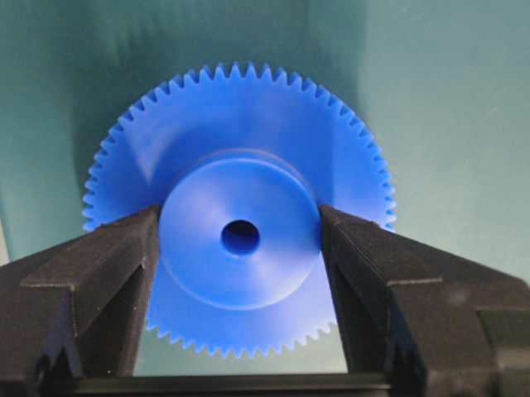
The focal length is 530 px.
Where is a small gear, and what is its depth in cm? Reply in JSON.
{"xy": [249, 193], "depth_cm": 15.5}
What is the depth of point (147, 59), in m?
0.17
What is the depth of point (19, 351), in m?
0.08
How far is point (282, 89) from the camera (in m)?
0.16
